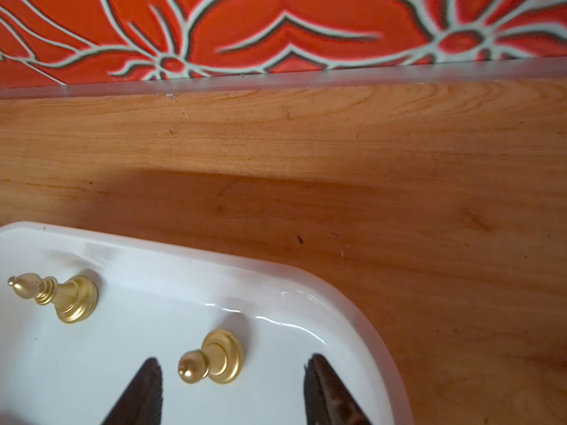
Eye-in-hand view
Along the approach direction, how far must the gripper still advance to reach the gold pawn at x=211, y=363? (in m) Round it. Around 0.05 m forward.
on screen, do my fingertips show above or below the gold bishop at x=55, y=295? In the picture, the fingertips are below the gold bishop at x=55, y=295.
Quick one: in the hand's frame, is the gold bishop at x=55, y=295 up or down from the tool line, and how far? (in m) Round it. Move the gripper 0.06 m down.
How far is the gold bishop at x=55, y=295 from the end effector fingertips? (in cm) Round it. 16 cm from the fingertips.
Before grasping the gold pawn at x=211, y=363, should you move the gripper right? no
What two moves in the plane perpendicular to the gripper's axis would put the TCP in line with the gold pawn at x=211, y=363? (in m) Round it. Shift 0.01 m left and 0.07 m down.
